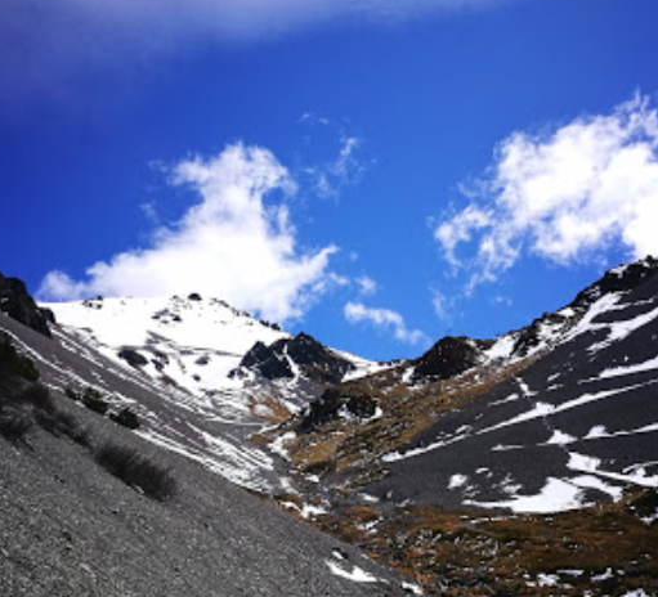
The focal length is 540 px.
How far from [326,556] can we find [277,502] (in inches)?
1168

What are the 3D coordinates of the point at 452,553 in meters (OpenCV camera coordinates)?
(11.13, 23.00, 47.98)

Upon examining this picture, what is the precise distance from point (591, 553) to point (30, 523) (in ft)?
131

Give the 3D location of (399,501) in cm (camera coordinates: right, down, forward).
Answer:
(1040, 2972, 7838)

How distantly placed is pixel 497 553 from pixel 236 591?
3281cm

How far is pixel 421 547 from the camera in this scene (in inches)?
2016

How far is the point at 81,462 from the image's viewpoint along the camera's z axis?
83.9 feet

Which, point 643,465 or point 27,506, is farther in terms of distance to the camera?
point 643,465

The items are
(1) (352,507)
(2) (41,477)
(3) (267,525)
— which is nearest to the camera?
(2) (41,477)

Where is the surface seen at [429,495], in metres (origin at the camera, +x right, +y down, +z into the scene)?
(14.49, 28.48, 76.99)

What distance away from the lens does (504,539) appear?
4980 centimetres

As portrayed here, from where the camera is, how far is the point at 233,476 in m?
75.2

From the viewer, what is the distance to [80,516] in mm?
18492

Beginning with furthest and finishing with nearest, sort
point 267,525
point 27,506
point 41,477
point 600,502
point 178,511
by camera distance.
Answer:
point 600,502 → point 267,525 → point 178,511 → point 41,477 → point 27,506

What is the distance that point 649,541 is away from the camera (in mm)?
40504

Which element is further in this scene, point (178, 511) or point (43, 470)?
point (178, 511)

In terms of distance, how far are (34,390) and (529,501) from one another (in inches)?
2308

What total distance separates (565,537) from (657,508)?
10.3 m

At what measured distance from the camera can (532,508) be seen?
63862 mm

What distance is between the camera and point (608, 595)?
31.4 meters

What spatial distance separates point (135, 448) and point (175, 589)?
19.2 m

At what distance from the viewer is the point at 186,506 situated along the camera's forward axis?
29270 mm

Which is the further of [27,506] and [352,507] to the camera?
[352,507]
